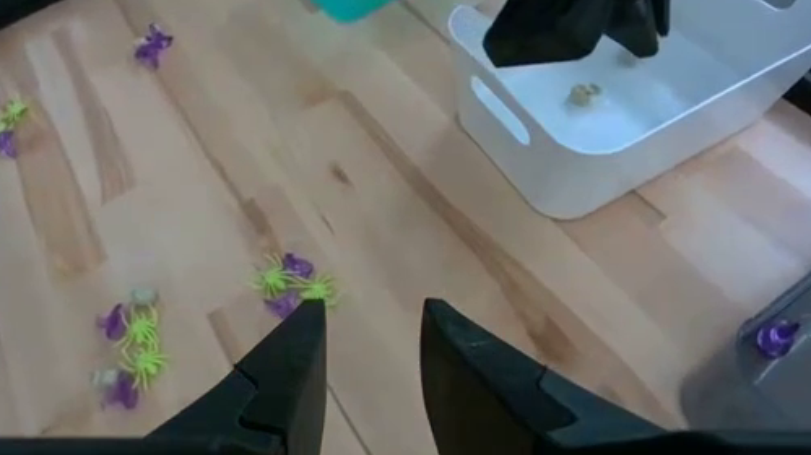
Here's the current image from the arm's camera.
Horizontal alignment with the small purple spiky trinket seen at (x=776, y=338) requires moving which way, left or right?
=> Right.
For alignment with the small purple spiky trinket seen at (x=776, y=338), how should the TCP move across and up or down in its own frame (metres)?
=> Right by 0.224 metres / down by 0.091 metres.
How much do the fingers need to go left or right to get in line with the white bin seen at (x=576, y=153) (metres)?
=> Right by 0.110 metres.
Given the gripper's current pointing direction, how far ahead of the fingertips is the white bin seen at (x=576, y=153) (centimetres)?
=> 16.7 centimetres.
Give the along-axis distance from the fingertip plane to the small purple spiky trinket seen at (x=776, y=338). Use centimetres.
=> 14.5 centimetres.
